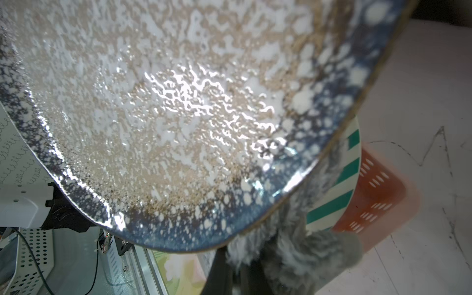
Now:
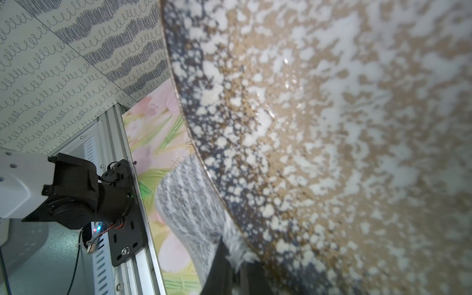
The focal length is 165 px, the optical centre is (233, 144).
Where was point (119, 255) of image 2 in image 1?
[122, 246]
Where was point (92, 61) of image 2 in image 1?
hidden
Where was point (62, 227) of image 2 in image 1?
[86, 243]
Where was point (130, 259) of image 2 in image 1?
[130, 248]
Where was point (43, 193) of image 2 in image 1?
[46, 205]
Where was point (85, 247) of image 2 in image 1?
[101, 249]
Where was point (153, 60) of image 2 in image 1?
hidden
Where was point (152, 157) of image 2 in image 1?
hidden
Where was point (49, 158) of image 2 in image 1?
[48, 184]
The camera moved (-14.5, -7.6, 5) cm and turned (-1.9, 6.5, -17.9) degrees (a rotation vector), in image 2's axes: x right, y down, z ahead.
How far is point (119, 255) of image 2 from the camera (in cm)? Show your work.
Match in image 1: (122, 246)
Lens distortion: small, but non-square pixels can throw off triangulation
Depth ≈ 30.6 cm
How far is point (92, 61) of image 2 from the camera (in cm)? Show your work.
Match in image 1: hidden, so can't triangulate
Depth ≈ 41.4 cm
